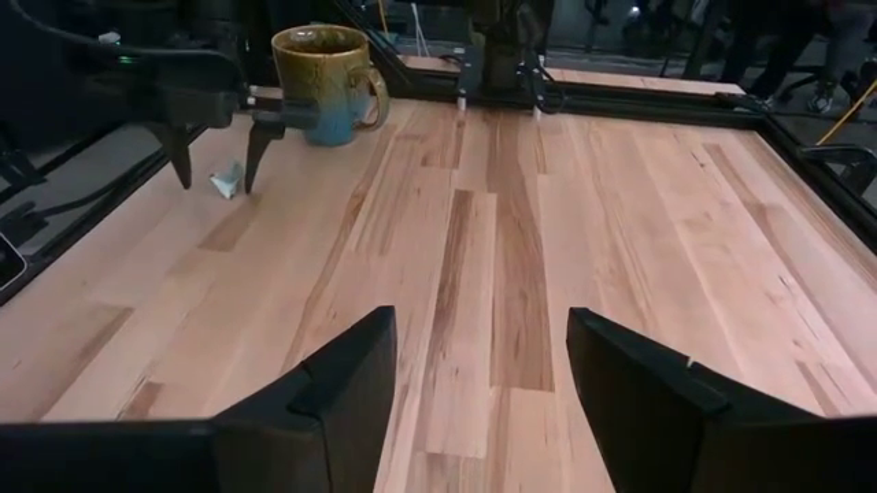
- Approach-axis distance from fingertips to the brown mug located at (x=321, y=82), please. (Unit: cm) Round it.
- Approx. 38 centimetres.
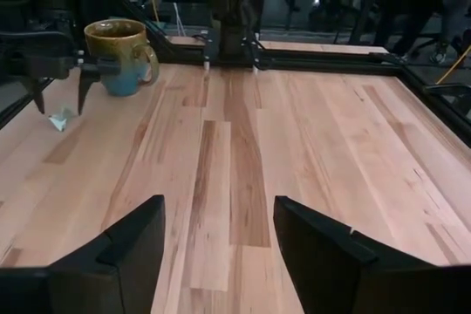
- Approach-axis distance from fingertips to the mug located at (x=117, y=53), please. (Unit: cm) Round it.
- Approx. 38 centimetres.
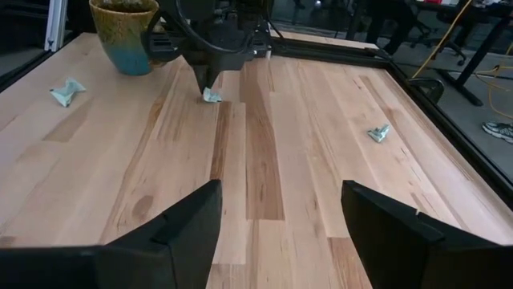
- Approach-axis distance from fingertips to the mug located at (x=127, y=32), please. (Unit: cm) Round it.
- Approx. 33 centimetres.
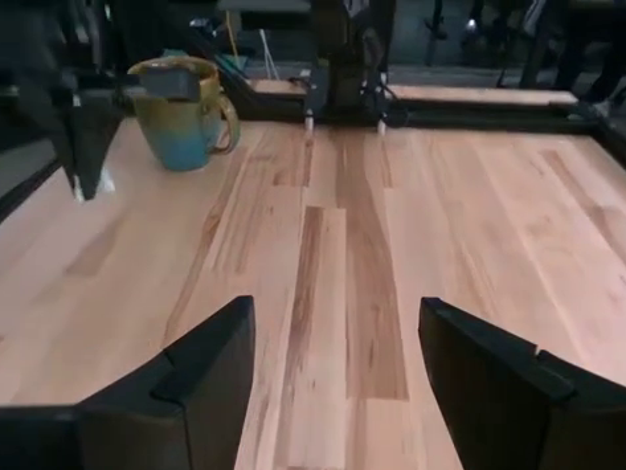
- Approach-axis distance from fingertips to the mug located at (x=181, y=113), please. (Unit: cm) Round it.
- Approx. 38 centimetres.
